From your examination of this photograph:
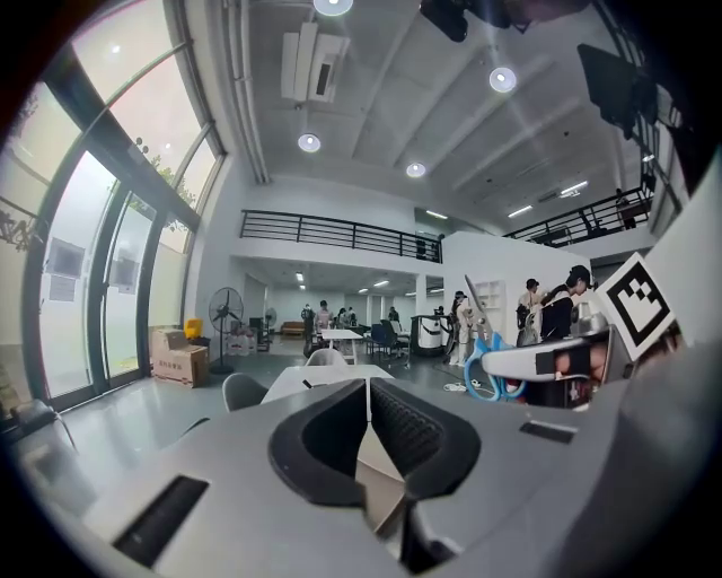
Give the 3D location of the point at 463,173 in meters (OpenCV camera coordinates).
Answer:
(3.219, -3.859, 4.462)

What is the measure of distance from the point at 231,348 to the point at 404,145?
21.388 feet

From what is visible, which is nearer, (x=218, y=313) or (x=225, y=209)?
(x=218, y=313)

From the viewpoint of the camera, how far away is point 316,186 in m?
4.21

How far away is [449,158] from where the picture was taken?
402.4 centimetres

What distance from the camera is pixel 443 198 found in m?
5.26

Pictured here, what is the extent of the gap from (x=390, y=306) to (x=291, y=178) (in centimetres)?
563.2

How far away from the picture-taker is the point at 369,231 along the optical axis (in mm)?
4470

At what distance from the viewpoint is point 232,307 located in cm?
245.0

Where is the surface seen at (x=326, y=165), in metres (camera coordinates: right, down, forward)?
(-1.108, -3.669, 4.249)

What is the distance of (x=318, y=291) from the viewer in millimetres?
6814

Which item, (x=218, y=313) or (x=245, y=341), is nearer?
(x=218, y=313)

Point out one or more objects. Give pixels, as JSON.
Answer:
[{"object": "scissors", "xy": [481, 341]}]

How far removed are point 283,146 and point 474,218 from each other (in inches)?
272.32

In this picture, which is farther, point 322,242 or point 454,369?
point 322,242

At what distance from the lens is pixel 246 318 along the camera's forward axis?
478.9 cm

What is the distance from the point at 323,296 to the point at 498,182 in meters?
7.83

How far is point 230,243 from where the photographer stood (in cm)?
325.6
